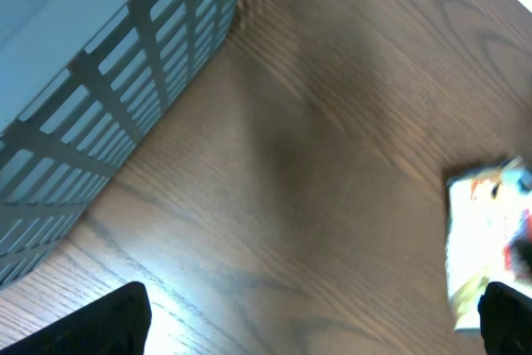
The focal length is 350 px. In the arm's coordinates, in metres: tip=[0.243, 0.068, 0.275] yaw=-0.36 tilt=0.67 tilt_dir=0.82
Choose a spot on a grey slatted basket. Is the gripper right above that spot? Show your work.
Grey slatted basket: pixel (44, 169)
Where the gripper would land: (232, 251)
Offset right in the image ≈ -0.113 m
Offset up in the image ≈ 0.051 m
Image right, in the arm's axes = (cos(yaw), sin(yaw)) = (cos(-0.36), sin(-0.36)) = (0.936, -0.352)
Image up, in the arm's axes = (-sin(yaw), cos(yaw)) = (0.352, 0.936)
Move = offset right × image right + offset up × image up = -0.113 × (0.936, -0.352) + 0.051 × (0.352, 0.936) = (-0.088, 0.088) m
Goal = tip + move = (0.243, 0.068) + (-0.088, 0.088) = (0.155, 0.156) m
Length of the move = √((-0.088)² + 0.088²) = 0.124 m
Lined up (within 0.02 m)? 0.124 ≥ 0.02, so no
